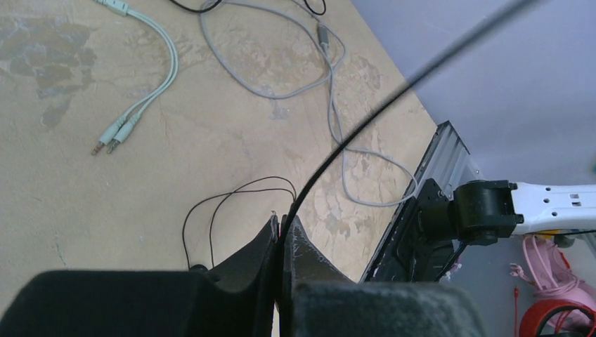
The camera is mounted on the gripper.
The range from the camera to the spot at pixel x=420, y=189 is twenty-two inches.
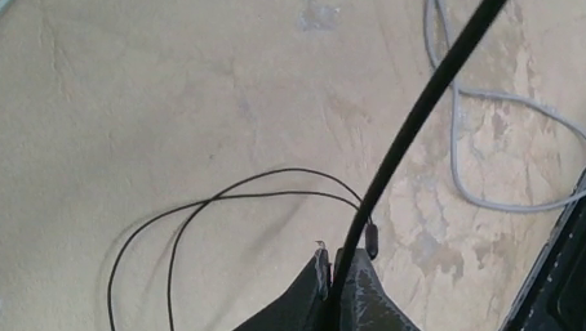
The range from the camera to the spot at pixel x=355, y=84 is fourteen inches.
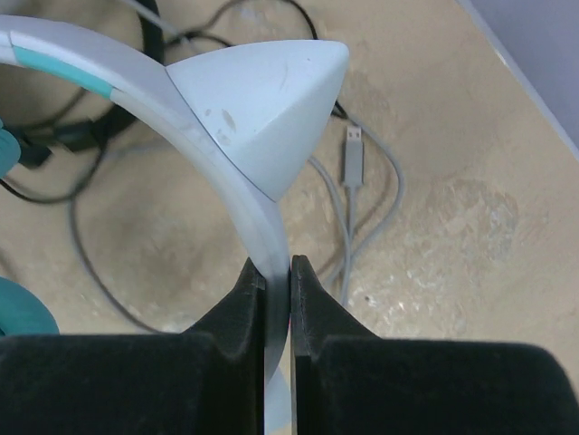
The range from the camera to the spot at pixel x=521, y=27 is fourteen inches.
